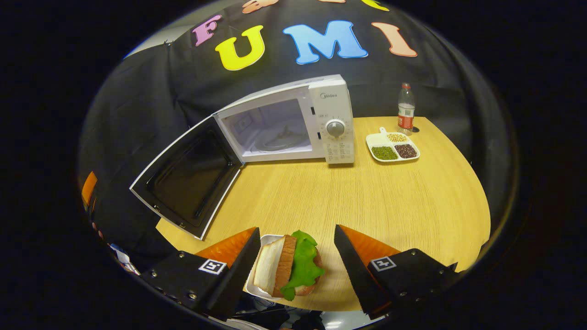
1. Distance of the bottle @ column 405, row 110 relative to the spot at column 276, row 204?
Close to 535 mm.
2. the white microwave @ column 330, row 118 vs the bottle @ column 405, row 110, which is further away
That would be the bottle.
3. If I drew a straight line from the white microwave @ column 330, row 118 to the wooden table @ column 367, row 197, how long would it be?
They're about 217 mm apart.
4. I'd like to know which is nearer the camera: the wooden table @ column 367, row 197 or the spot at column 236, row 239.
The spot at column 236, row 239 is nearer the lens.
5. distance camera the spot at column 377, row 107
Looks like 570 mm.
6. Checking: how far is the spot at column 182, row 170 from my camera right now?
Roughly 282 mm.
